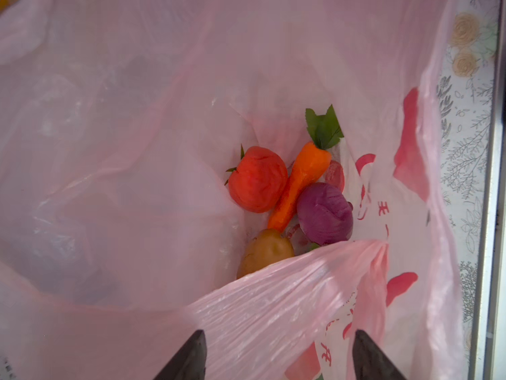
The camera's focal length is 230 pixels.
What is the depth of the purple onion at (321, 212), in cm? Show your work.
Physical span ~ 5.8 cm
Opposite edges: (298, 217), (351, 208)
Span in the image = sqrt((351 - 298)**2 + (217 - 208)**2) = 54 px
Distance = focal length * physical span / span in the image = 230 * 5.8 / 54 = 24.7 cm
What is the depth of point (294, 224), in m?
0.286
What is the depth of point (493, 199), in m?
0.275
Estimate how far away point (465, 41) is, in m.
0.282
